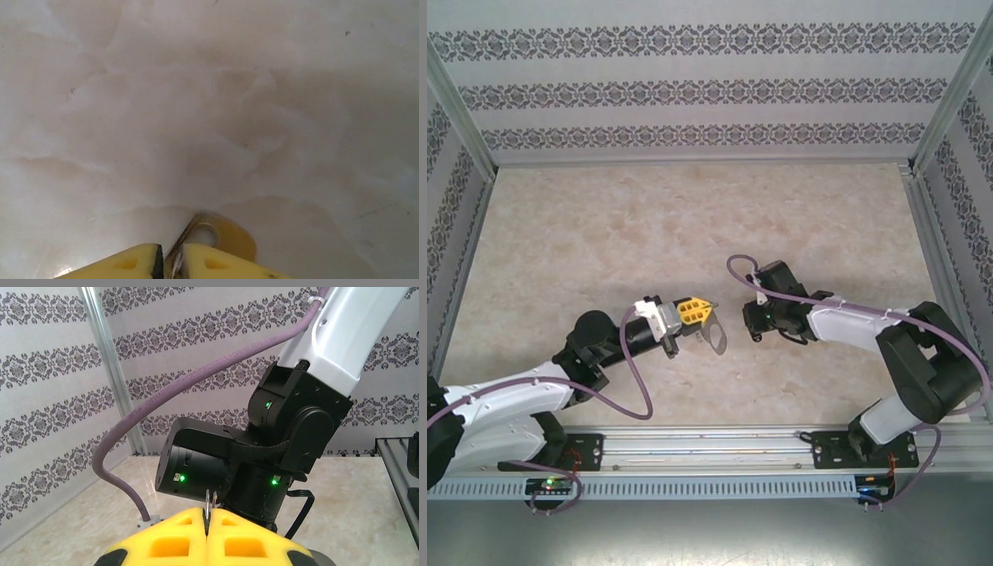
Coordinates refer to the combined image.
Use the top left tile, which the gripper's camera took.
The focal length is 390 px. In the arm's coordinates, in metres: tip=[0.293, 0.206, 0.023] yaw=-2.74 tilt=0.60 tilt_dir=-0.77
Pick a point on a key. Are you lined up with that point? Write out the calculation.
Key: at (218, 235)
Going straight down, the gripper lands at: (184, 249)
Offset right in the picture ~ 0.009 m
Offset up in the picture ~ 0.004 m
Picture right, in the arm's axes = (cos(yaw), sin(yaw)) = (cos(-2.74), sin(-2.74)) = (-0.920, -0.391)
Picture up, in the arm's axes = (-sin(yaw), cos(yaw)) = (0.391, -0.920)
Move = offset right * picture right + offset up * picture up = 0.009 * (-0.920, -0.391) + 0.004 * (0.391, -0.920) = (-0.007, -0.007) m
Target = tip + move = (0.293, 0.206) + (-0.007, -0.007) = (0.286, 0.199) m
Length of the move = sqrt((-0.007)**2 + (-0.007)**2) = 0.010 m
Lined up (within 0.02 m)? 0.010 < 0.02, so yes
